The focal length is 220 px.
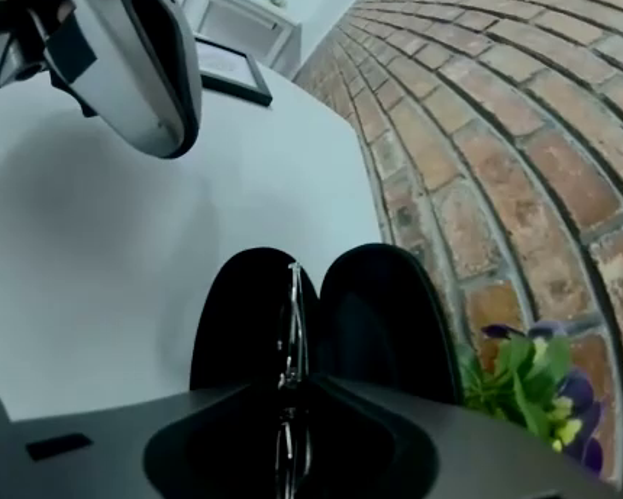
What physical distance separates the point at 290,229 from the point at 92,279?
0.486ft

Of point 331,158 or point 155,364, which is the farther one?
point 331,158

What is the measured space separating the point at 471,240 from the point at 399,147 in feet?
0.659

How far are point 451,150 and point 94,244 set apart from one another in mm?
354

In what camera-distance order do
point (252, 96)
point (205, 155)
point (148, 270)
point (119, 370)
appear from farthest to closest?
point (252, 96)
point (205, 155)
point (148, 270)
point (119, 370)

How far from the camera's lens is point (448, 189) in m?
0.232

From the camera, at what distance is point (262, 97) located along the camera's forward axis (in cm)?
25.5

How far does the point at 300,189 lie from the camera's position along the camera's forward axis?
22.5 centimetres

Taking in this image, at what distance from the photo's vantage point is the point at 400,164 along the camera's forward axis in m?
0.309

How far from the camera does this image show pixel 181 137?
84mm

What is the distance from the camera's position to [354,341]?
0.120 m

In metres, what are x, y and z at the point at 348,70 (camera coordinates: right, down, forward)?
(0.136, -0.609, 0.638)

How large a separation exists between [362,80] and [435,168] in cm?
44.6

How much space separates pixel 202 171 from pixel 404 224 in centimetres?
23.4

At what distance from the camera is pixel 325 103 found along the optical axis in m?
0.689

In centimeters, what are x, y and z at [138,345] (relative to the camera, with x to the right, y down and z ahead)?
(-8.7, 4.8, 8.5)

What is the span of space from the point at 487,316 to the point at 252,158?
25.5 centimetres

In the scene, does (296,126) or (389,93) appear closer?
(296,126)

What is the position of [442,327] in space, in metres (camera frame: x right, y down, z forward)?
(0.055, 0.031, 0.081)

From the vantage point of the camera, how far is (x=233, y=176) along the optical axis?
0.580 feet

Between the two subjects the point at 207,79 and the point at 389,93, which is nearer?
the point at 207,79

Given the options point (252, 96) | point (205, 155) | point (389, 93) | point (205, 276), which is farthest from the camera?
point (389, 93)

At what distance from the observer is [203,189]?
15.2 cm
